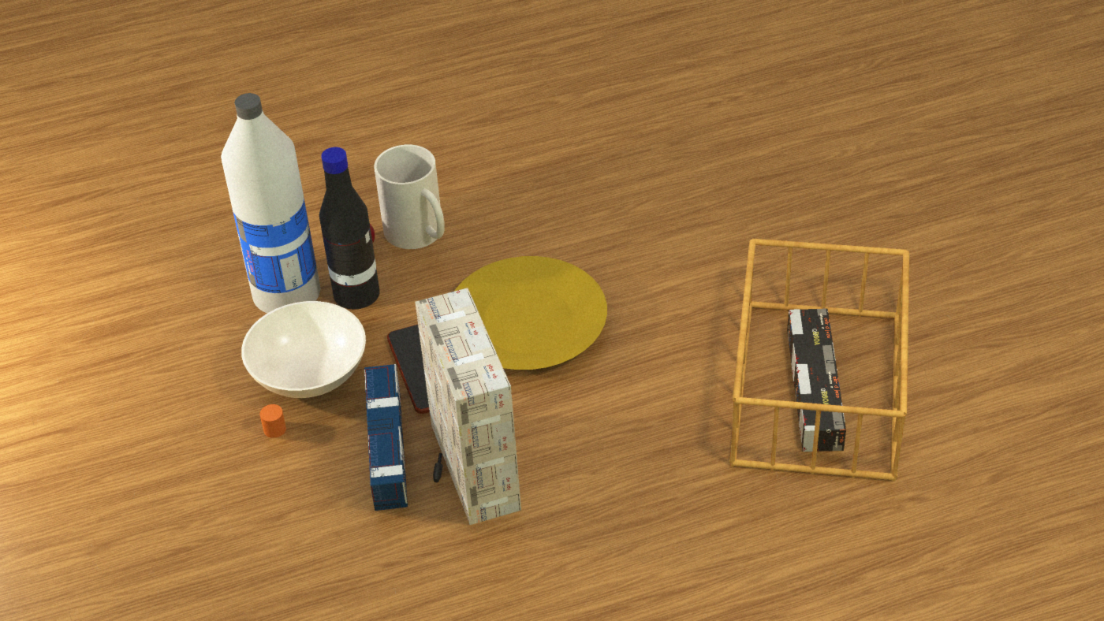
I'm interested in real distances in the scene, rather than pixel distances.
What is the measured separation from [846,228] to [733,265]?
0.165 m

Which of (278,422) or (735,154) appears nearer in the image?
(278,422)

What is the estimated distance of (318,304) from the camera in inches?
86.86

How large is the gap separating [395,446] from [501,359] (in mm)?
203

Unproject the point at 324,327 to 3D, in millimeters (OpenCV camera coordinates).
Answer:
(-284, 21, 2214)

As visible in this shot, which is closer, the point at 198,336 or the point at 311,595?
the point at 311,595

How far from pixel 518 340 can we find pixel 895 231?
0.525 meters

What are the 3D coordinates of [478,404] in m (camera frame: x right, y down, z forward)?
(-0.078, 0.100, 1.877)

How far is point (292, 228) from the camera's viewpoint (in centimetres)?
217.4

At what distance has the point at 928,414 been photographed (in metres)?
2.100

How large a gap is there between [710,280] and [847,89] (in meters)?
0.442

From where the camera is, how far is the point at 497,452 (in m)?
1.940

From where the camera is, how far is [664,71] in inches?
101.89

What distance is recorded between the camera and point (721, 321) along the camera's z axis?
222.2 centimetres

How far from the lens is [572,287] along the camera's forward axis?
7.414 feet

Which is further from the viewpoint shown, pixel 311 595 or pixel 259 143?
pixel 259 143

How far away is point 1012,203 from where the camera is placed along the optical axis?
2355 mm
